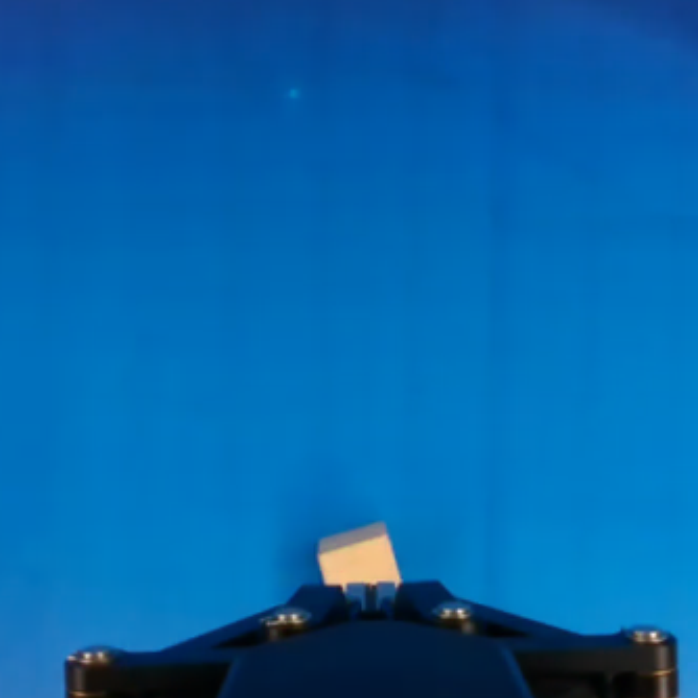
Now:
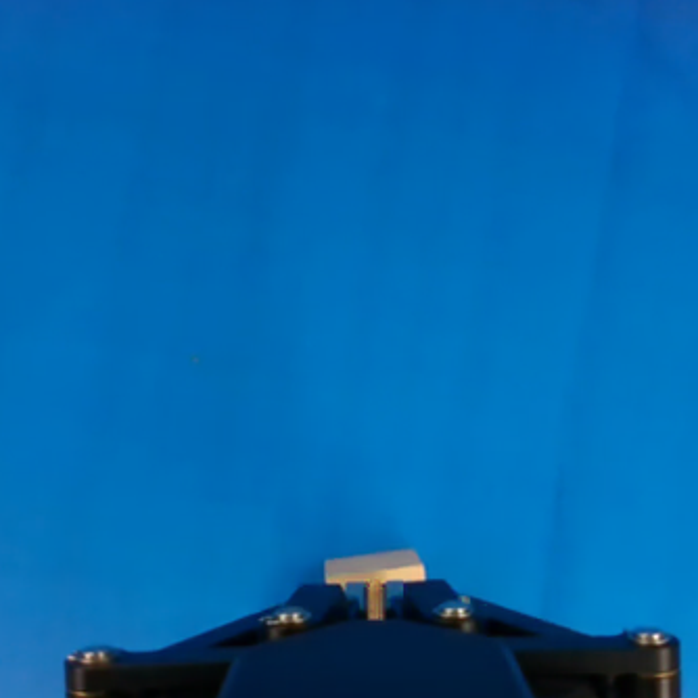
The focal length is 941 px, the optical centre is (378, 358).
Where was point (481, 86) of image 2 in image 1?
[382, 172]
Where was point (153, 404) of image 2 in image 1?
[186, 449]
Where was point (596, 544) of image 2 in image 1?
[520, 492]
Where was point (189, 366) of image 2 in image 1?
[206, 418]
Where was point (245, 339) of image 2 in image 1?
[242, 391]
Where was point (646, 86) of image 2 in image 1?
[505, 149]
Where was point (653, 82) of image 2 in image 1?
[509, 145]
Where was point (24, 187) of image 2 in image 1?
[62, 310]
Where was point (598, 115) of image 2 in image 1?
[472, 178]
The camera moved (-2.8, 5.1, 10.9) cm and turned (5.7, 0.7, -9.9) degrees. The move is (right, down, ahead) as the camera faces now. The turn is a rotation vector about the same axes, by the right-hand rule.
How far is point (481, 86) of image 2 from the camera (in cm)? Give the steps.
Match in image 1: (382, 172)
Lens distortion: small
Without the rotation = (382, 172) rotated by (-5.7, -0.7, 9.9) degrees = (394, 270)
Shift in y = 270 - 86 = 184 px
Pixels from centre = 270 - 358 = -88 px
Depth = (focal length * move down - pixels from centre * move ahead) / shift = (941 * 5.1 - (-88) * 10.9) / 184 = (4799.1 - (-959.2)) / 184 = 5758.3 / 184 = 31.3 cm
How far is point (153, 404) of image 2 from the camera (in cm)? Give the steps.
Match in image 1: (186, 449)
Lens distortion: small
Without the rotation = (186, 449) rotated by (-5.7, -0.7, 9.9) degrees = (150, 508)
Shift in y = 508 - 404 = 104 px
Pixels from centre = 508 - 358 = 150 px
Depth = (focal length * move down - pixels from centre * move ahead) / shift = (941 * 5.1 - 150 * 10.9) / 104 = (4799.1 - 1635) / 104 = 3164.1 / 104 = 30.4 cm
